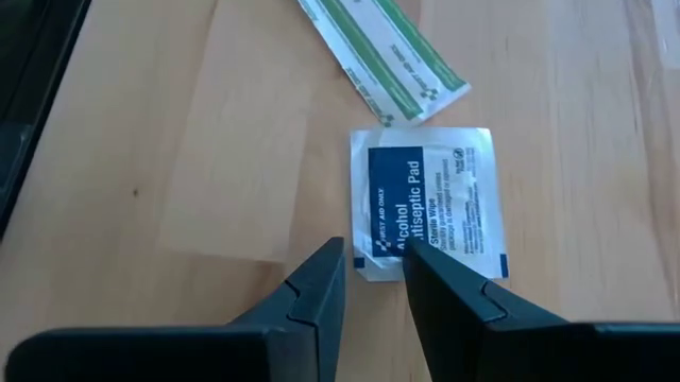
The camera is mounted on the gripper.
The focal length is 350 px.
1. Working up from the photo's lower edge, would the green strip be met sooner than the white alcohol-wipe packet at <431, 202>?
a: yes b: no
b: no
2. With y growing downward, would a filter keeping objects whose y is smaller than the y of the white alcohol-wipe packet at <431, 202> keep the green strip?
a: no b: yes
b: yes
